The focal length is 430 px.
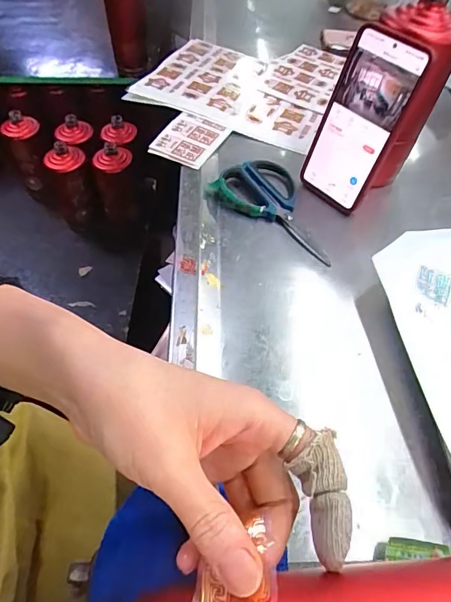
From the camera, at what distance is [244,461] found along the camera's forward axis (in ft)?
0.716

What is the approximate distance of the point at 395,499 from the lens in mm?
309

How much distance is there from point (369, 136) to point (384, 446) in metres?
0.304

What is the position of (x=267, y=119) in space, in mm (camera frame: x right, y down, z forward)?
(59, -254, 603)

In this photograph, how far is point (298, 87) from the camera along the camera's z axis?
66.9cm

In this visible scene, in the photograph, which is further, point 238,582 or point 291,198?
point 291,198

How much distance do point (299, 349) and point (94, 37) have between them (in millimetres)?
1107

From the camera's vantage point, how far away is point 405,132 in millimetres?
457

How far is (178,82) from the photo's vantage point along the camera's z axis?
2.057ft

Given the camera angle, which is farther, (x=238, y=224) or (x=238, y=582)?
(x=238, y=224)

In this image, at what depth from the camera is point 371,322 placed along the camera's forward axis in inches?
15.76

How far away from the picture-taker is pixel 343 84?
44.8 cm

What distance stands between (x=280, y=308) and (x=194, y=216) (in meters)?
0.144

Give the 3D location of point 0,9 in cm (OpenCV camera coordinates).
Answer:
(-63.2, -81.8, 121.2)

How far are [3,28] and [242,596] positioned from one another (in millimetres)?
1473

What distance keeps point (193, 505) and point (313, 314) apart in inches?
9.87

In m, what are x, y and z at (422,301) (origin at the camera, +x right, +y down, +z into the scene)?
(0.179, 0.001, 0.391)

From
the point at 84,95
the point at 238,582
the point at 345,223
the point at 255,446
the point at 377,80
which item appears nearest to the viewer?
the point at 238,582

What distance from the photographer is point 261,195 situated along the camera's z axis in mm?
486

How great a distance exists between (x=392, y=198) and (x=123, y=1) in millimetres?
759

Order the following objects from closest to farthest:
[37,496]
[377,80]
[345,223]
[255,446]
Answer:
[255,446], [37,496], [377,80], [345,223]

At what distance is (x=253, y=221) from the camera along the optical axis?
474 mm

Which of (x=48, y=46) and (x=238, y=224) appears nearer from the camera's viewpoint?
(x=238, y=224)
